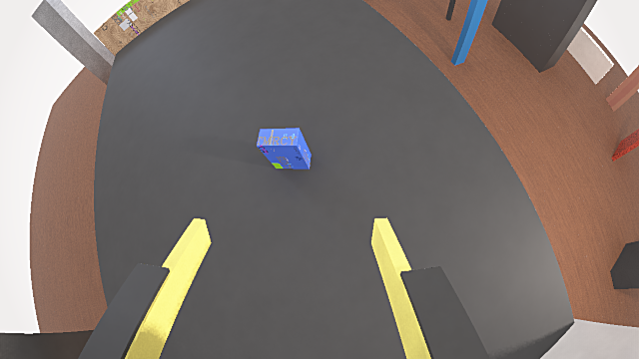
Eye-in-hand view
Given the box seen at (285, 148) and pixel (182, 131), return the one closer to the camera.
The box seen at (285, 148).
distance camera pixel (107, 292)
0.424 metres.
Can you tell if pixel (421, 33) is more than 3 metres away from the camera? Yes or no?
No.
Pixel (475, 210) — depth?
0.369 metres.
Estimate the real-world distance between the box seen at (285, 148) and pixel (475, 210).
0.345 metres.
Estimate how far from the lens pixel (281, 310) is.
0.369 metres.
